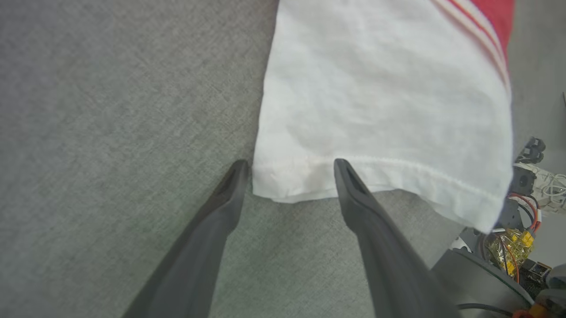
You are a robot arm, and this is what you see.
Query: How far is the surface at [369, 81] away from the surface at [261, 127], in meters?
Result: 0.064 meters
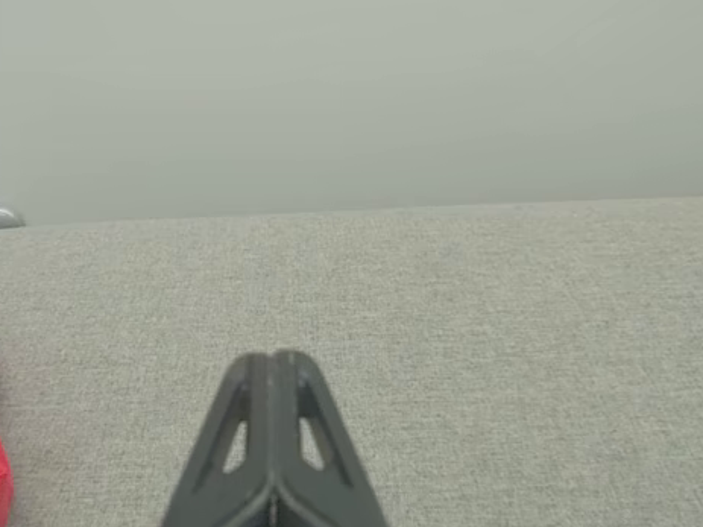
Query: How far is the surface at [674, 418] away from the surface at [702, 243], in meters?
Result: 0.156 meters
